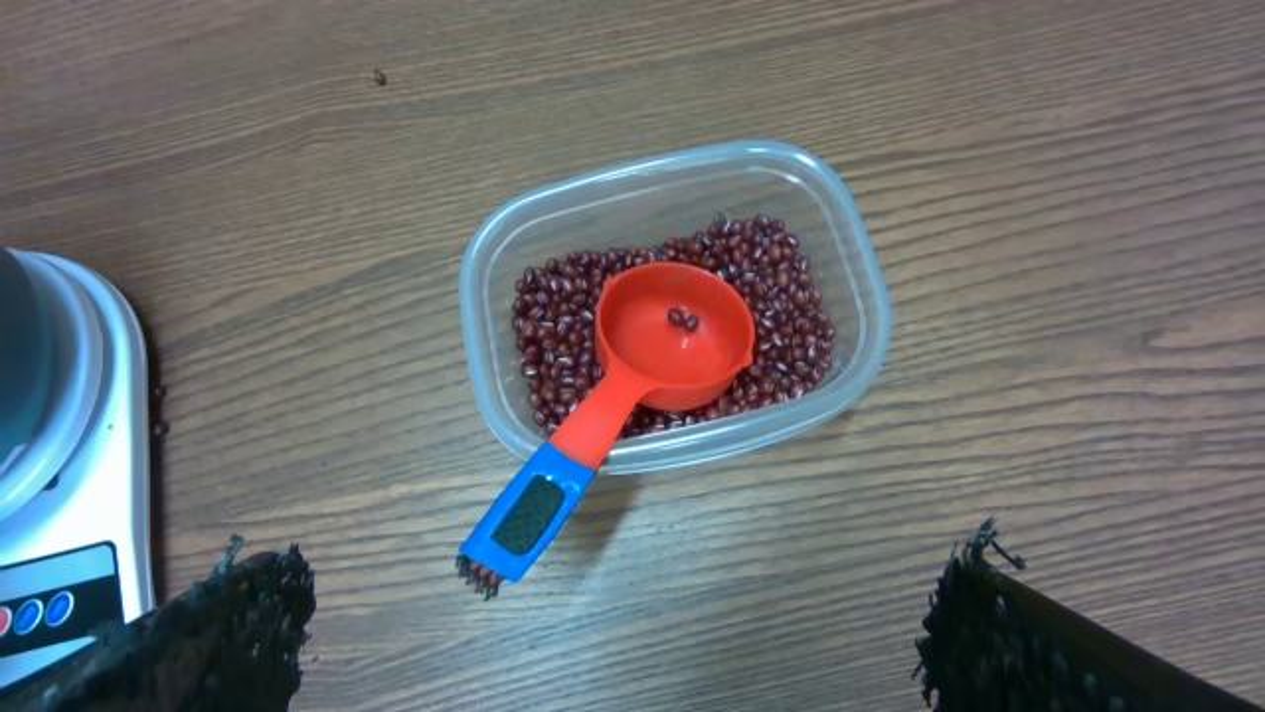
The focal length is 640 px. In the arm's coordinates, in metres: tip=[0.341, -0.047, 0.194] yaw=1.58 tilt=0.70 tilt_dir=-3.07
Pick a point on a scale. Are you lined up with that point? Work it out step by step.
Scale: pixel (76, 576)
Going straight down, the gripper lands at: (654, 549)
Gap right in the picture ≈ -0.261 m
Gap up in the picture ≈ -0.014 m
Picture right, in the arm's axes = (cos(yaw), sin(yaw)) = (cos(1.58), sin(1.58)) = (-0.009, 1.000)
Picture up, in the arm's axes = (-sin(yaw), cos(yaw)) = (-1.000, -0.009)
Move = gap right · picture right + gap up · picture up = -0.261 · (-0.009, 1.000) + (-0.014) · (-1.000, -0.009) = (0.016, -0.261) m
Goal = tip + move = (0.341, -0.047) + (0.016, -0.261) = (0.357, -0.308) m
Length of the move = √(0.016² + (-0.261)²) = 0.261 m
Lined up (within 0.02 m)? 0.261 ≥ 0.02, so no
